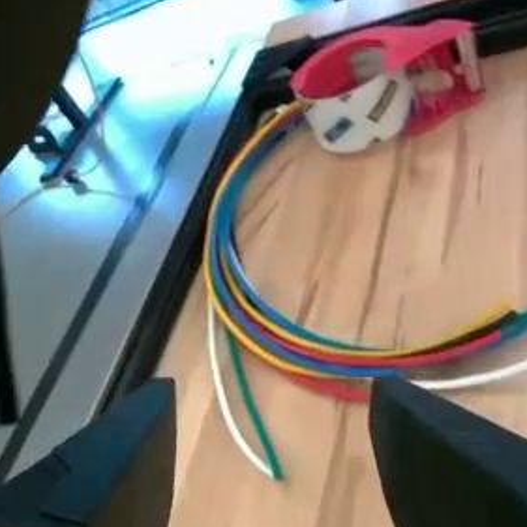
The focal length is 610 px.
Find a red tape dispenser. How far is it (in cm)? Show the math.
Pixel: (391, 77)
Edges: (305, 105), (476, 57)
Size in pixels = sqrt((476 - 305)^2 + (105 - 57)^2) = 178 px
Physical size: about 12.3 cm
Distance = focal length * physical size / size in pixels = 610 * 12.3 / 178 = 42.2 cm
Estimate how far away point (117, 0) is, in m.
3.468
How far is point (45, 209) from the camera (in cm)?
256.8
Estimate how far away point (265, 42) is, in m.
0.651
